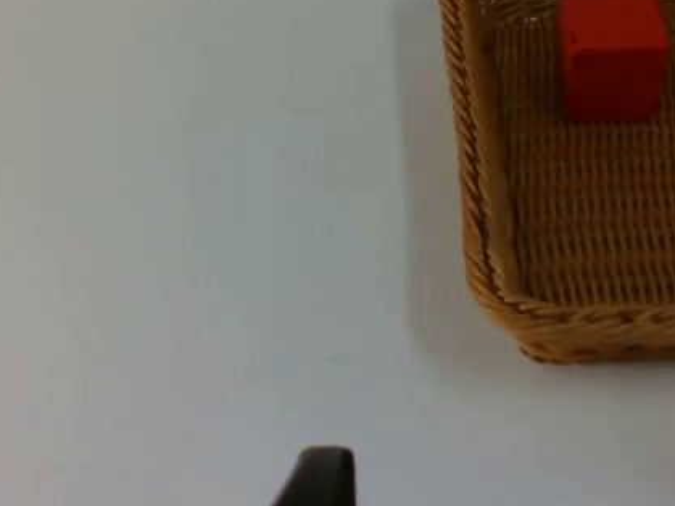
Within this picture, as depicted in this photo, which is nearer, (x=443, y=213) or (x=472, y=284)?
(x=472, y=284)

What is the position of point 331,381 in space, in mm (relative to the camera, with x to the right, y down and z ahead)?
(-3, 60, 464)

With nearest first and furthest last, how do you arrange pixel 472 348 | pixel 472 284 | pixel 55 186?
pixel 472 284 → pixel 472 348 → pixel 55 186

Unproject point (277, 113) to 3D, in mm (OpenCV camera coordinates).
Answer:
(-35, -82, 582)

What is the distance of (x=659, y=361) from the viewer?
45.7cm

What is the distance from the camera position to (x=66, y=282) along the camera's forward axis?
0.513m

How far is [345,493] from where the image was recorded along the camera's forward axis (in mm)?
140

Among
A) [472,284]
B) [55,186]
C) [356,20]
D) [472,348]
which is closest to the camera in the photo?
[472,284]

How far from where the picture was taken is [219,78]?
605 millimetres

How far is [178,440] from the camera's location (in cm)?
45.1

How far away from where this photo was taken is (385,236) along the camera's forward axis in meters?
0.516

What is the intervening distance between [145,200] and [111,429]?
5.50 inches

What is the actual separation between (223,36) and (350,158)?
13.9cm

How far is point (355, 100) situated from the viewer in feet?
1.917

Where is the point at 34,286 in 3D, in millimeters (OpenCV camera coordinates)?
(-154, 17, 513)

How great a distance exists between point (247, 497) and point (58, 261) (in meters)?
0.172

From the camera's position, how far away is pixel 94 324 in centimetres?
49.5

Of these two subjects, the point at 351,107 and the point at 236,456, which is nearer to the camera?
the point at 236,456

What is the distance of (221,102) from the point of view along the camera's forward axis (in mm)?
592

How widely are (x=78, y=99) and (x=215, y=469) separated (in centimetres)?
26.7

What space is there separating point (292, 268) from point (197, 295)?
0.050 metres

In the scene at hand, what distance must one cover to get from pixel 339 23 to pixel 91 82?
158 millimetres
